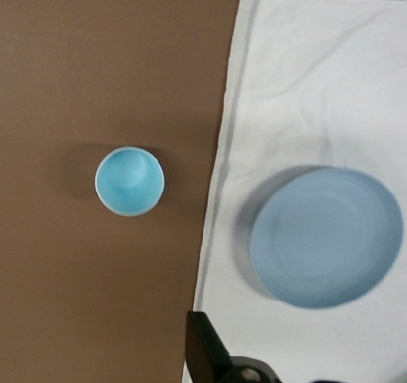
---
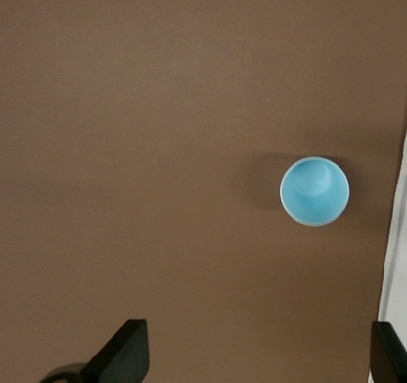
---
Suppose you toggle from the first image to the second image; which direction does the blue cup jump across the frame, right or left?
right
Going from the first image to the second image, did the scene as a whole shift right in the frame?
yes
